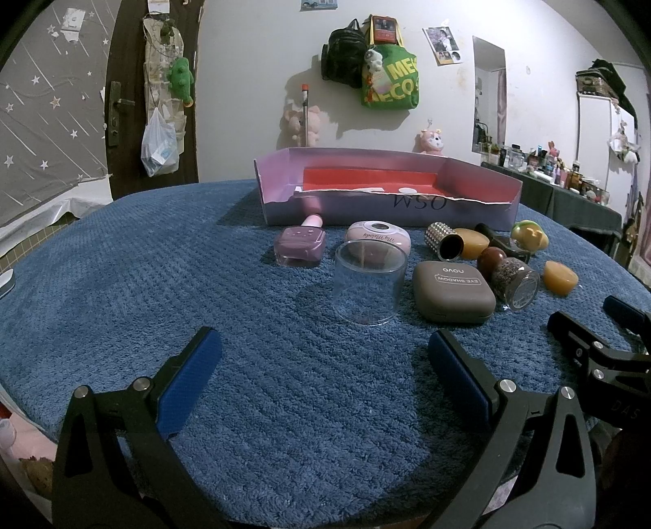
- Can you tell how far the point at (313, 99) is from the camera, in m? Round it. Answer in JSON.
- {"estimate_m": 1.21}
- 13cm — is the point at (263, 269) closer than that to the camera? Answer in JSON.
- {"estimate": false}
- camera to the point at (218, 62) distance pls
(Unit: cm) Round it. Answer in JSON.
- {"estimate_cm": 105}
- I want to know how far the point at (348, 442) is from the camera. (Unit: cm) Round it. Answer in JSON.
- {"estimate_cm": 7}
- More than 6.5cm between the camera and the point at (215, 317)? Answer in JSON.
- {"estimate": true}
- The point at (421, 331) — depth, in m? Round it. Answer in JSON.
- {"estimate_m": 0.12}
